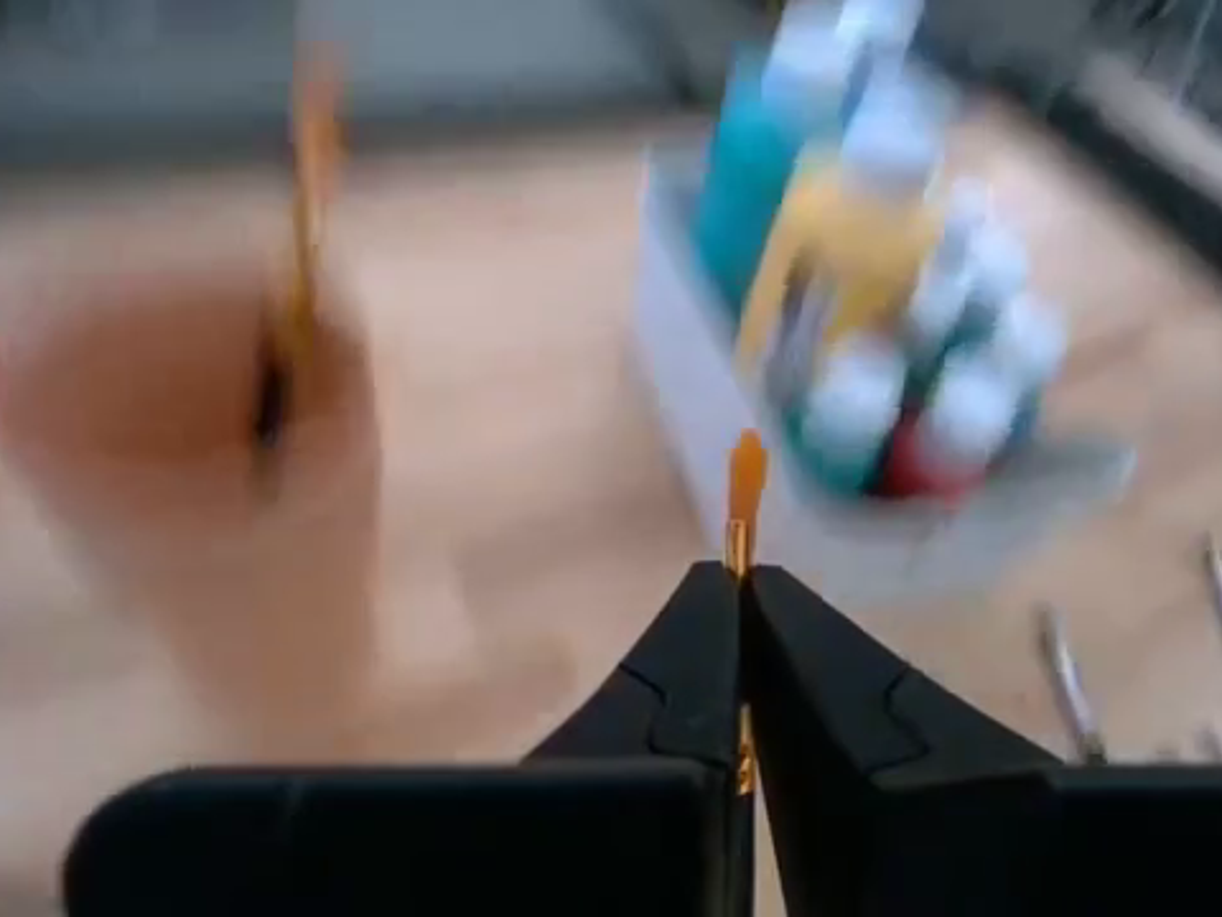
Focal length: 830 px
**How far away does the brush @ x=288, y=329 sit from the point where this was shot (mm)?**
Around 198 mm

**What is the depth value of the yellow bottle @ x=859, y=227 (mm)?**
Around 236 mm

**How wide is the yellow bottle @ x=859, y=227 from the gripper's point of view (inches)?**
Around 1.8 in

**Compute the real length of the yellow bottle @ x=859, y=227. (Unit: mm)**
Around 101 mm

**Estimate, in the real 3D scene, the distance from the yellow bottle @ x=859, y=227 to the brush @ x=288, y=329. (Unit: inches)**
Around 6.1 in

